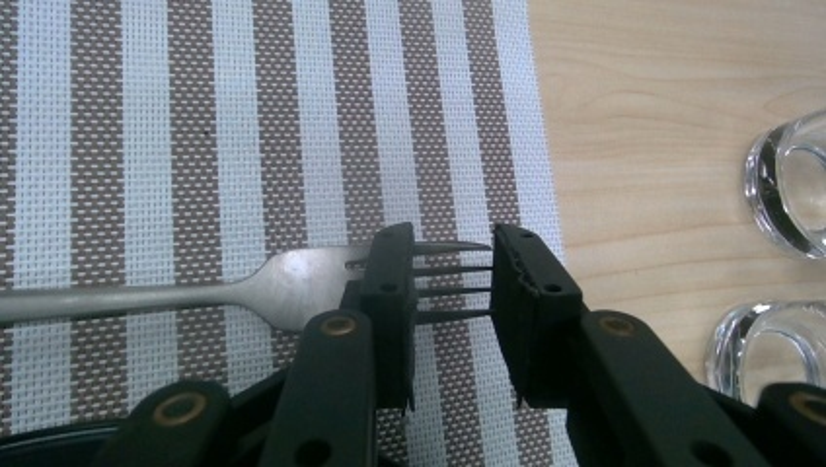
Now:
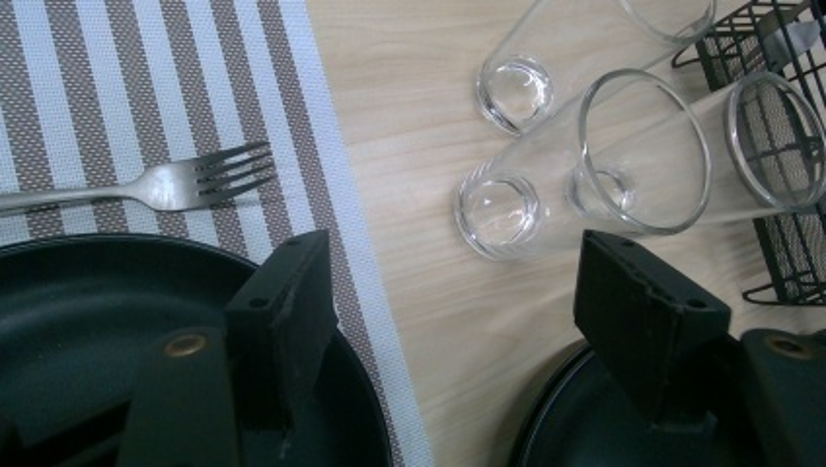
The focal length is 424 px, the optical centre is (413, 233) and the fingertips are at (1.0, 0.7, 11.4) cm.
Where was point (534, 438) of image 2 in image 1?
out of view
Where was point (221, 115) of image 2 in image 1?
[391, 180]
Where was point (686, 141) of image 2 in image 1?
out of view
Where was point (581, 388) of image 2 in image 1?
out of view
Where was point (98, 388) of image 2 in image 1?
out of view
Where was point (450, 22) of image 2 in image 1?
[715, 71]
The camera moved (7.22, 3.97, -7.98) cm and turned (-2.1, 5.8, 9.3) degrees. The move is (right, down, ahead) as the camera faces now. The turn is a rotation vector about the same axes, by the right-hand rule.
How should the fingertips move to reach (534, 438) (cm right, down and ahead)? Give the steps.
Same point in image 1: out of view, so can't triangulate
Estimated depth ≈ 19.9 cm
Right of the camera = (x - centre x) * depth / focal length = (534 - 413) * 19.9 / 424 = 5.7 cm
Down from the camera = (y - centre y) * depth / focal length = (438 - 233) * 19.9 / 424 = 9.6 cm
From the fingertips = (right, down, depth) - fingertips = (5.7, 9.6, 19.9) - (1.0, 0.7, 11.4) = (4.7, 8.9, 8.5) cm
Would closing now pinch that exact spot? no
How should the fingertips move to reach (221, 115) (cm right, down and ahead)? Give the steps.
Same point in image 1: (391, 180)
Lens distortion: small
Without the rotation = (391, 180) rotated by (2.1, -5.8, -9.3) degrees = (338, 171)
Shift in x = 338 - 221 = 117 px
Pixels from centre = 338 - 413 = -75 px
Depth = (focal length * move right - pixels from centre * move ahead) / shift = (424 * 7.22 - (-75) * (-7.98)) / 117 = (3061.28 - 598.5) / 117 = 2462.78 / 117 = 21.0 cm
Right of the camera = (x - centre x) * depth / focal length = (221 - 413) * 21.0 / 424 = -9.5 cm
Down from the camera = (y - centre y) * depth / focal length = (115 - 233) * 21.0 / 424 = -5.8 cm
From the fingertips = (right, down, depth) - fingertips = (-9.5, -5.8, 21.0) - (1.0, 0.7, 11.4) = (-10.5, -6.5, 9.6) cm
Would closing now pinch that exact spot? no
